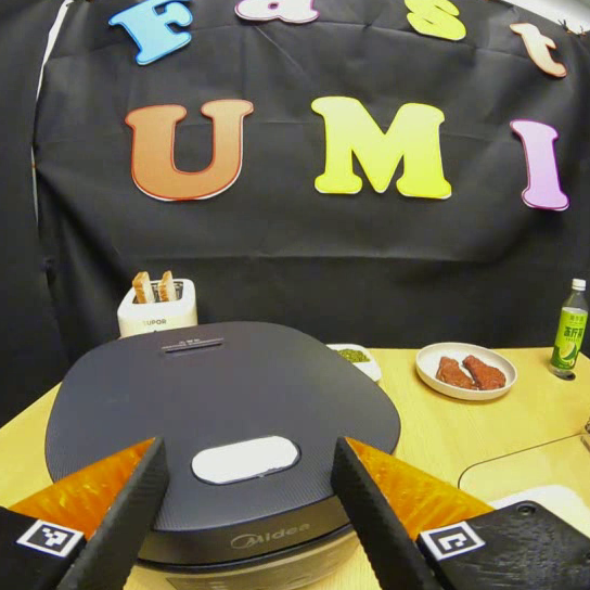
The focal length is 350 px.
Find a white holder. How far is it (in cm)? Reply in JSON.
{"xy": [159, 316], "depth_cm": 47.8}
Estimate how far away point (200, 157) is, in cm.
75.7
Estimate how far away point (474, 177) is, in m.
0.719
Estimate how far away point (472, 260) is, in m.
0.781
